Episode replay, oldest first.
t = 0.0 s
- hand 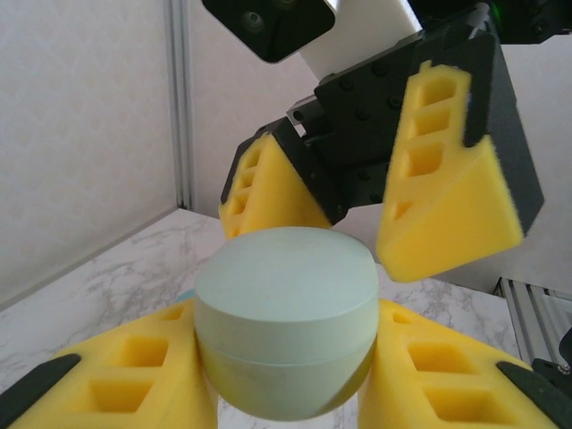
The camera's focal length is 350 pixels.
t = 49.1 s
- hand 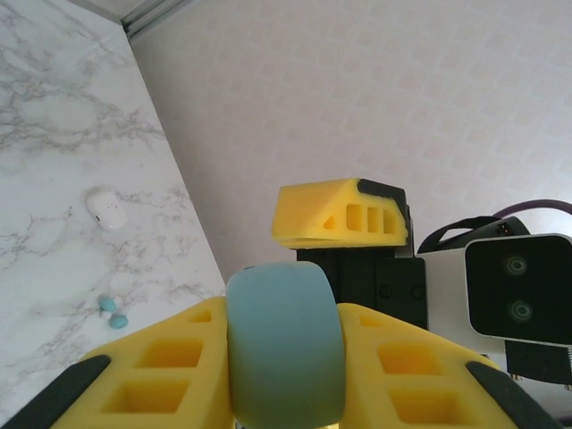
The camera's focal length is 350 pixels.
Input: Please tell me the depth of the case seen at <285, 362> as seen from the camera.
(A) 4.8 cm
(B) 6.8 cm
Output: B
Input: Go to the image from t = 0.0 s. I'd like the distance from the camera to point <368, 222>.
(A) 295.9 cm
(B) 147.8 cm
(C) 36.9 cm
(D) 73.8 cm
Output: D
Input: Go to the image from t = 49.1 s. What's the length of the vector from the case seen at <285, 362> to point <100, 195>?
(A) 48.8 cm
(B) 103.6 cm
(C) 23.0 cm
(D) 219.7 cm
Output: A
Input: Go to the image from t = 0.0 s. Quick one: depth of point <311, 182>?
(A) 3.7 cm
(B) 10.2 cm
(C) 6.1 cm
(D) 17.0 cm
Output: D
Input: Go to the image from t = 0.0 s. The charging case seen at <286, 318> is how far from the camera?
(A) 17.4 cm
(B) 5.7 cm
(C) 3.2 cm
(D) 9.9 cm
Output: B
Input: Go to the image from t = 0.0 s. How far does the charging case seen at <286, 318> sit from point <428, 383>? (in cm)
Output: 2.5 cm
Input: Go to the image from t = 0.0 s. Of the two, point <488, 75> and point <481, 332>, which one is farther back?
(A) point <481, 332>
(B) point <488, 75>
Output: A
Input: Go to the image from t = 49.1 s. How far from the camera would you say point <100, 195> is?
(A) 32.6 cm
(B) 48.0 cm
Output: B
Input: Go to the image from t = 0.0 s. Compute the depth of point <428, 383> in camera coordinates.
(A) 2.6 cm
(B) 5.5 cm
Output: B
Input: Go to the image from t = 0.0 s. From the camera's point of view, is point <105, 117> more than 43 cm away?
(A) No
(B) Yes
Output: B
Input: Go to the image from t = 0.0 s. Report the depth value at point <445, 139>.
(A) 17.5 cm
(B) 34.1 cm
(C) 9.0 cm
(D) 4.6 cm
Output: C
